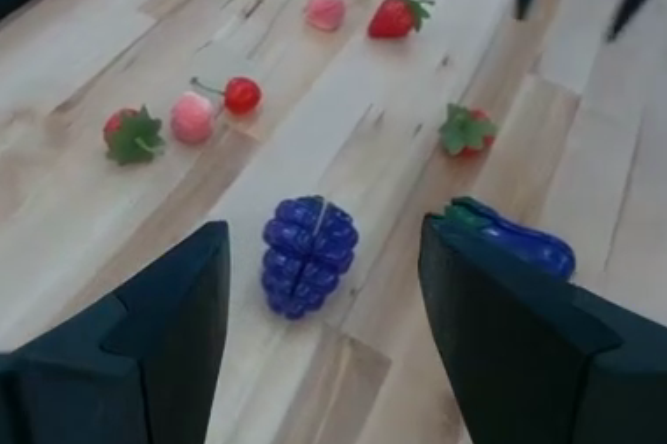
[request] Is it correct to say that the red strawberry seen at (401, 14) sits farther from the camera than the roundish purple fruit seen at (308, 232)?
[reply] Yes.
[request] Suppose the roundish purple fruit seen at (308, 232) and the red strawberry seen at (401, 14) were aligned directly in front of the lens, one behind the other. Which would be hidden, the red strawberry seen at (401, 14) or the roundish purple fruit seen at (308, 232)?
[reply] The red strawberry.
